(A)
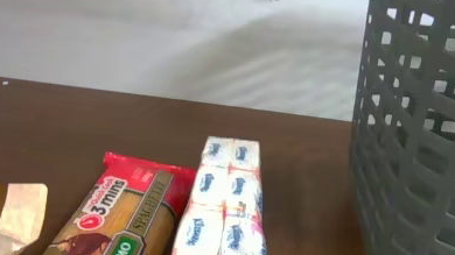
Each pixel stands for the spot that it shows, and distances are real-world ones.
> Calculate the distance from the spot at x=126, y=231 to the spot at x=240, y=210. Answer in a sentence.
The Euclidean distance from the spot at x=126, y=231 to the spot at x=240, y=210 measures 9.8 centimetres.
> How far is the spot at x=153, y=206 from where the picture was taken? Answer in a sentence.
From the viewpoint of this photo, the spot at x=153, y=206 is 33.3 centimetres away.
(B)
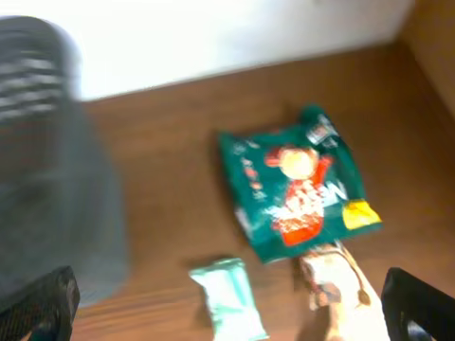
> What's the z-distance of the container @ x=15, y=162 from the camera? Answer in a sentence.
From the viewpoint of this photo, the container @ x=15, y=162 is 50.4 centimetres away.
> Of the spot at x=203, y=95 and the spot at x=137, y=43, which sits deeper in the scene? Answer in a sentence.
As for the spot at x=203, y=95 and the spot at x=137, y=43, the farther away is the spot at x=203, y=95.
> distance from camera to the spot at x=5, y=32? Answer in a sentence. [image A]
The z-distance from the camera to the spot at x=5, y=32 is 64.2 centimetres.
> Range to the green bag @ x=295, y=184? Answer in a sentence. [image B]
The distance between the lens and the green bag @ x=295, y=184 is 44.9 centimetres.
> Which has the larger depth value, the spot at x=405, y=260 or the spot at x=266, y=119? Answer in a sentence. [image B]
Comparing the spot at x=266, y=119 and the spot at x=405, y=260, the more distant object is the spot at x=266, y=119.
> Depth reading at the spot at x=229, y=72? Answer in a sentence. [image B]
Seen from the camera, the spot at x=229, y=72 lies at a depth of 64.4 centimetres.
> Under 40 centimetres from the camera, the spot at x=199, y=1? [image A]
Nope.
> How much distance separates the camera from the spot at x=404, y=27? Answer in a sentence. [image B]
The spot at x=404, y=27 is at a depth of 65.0 centimetres.
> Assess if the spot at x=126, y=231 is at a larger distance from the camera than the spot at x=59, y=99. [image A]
Nope.
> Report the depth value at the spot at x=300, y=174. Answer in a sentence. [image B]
The z-distance from the camera to the spot at x=300, y=174 is 45.1 centimetres.
